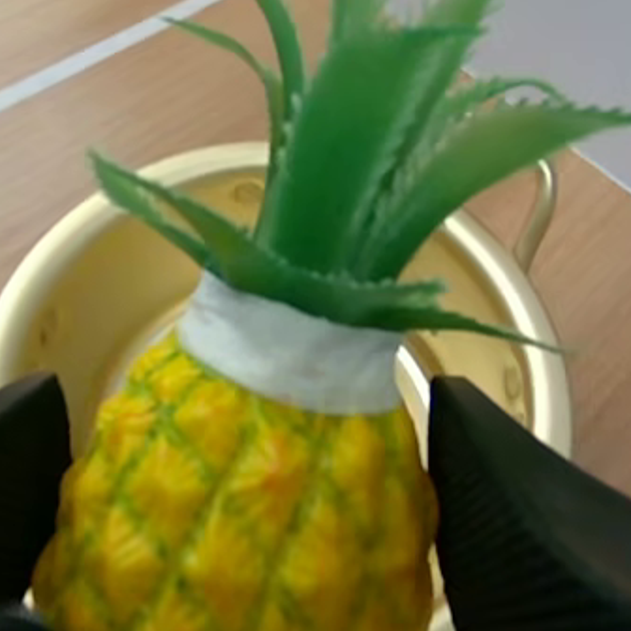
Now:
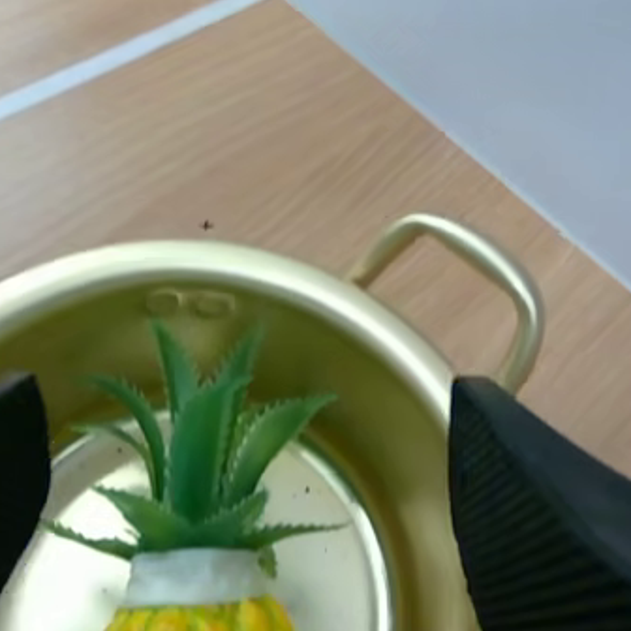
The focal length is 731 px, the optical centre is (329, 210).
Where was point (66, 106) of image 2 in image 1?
[130, 60]
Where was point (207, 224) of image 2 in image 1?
hidden
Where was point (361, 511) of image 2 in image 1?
[410, 366]
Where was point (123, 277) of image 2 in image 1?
[214, 172]
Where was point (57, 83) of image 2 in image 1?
[120, 41]
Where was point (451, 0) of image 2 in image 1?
out of view
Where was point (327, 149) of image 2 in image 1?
hidden
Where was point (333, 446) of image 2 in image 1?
hidden
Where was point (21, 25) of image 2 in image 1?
out of view
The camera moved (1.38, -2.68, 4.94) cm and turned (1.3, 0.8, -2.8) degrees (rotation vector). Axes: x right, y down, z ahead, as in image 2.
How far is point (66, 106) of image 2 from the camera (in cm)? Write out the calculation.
Match in image 1: (130, 60)
Lens distortion: small
Without the rotation = (130, 60) rotated by (-1.3, -0.8, 2.8) degrees = (127, 67)
Disparity in x = 127 - 66 = 61 px
Pixels from centre = 127 - 329 = -202 px
Depth = (focal length · move right - pixels from centre · move ahead) / disparity = (731 · 1.38 - (-202) · 4.94) / 61 = (1008.78 - (-997.88)) / 61 = 2006.66 / 61 = 32.9 cm
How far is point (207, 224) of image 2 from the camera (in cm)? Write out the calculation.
Match in image 1: hidden, so can't triangulate
Depth ≈ 29.5 cm
